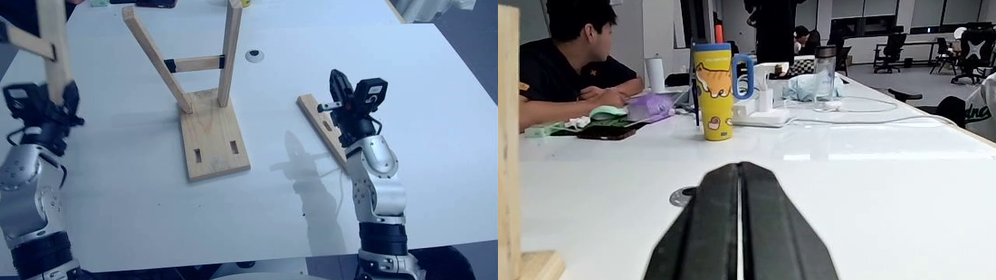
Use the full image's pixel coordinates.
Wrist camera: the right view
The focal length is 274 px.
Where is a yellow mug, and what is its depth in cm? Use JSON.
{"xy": [714, 91], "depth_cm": 59.7}
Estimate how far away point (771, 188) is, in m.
0.079
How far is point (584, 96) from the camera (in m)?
1.101
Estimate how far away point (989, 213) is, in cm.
31.2
